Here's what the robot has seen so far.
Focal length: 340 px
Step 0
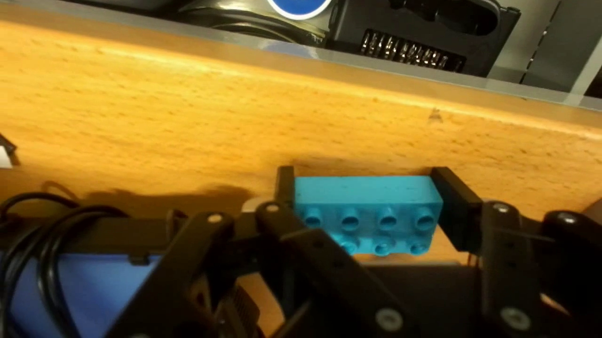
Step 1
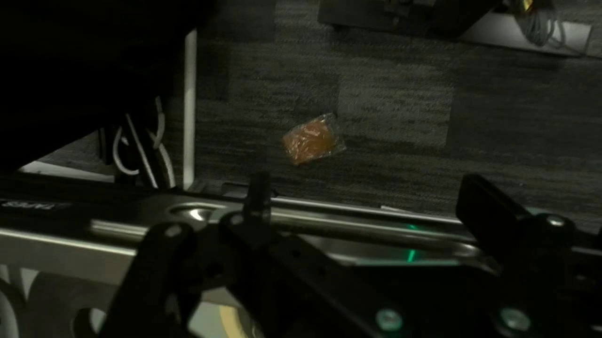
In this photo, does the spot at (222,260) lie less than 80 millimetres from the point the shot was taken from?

no

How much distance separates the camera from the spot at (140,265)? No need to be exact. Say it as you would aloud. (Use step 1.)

ninety-one millimetres

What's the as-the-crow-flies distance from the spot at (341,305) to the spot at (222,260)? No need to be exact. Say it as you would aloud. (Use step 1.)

fifty-two millimetres

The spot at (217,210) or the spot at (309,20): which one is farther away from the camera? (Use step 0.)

the spot at (309,20)

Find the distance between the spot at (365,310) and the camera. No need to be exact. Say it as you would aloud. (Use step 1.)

sixty-nine millimetres

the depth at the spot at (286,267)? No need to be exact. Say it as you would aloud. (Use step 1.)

eighty-four millimetres

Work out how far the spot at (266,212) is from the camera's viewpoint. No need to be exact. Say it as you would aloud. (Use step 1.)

one hundred thirty-six millimetres

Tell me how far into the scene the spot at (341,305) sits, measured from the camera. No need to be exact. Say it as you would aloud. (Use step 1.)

seventy-two millimetres

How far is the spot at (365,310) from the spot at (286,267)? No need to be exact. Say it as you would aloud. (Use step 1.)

twenty-three millimetres

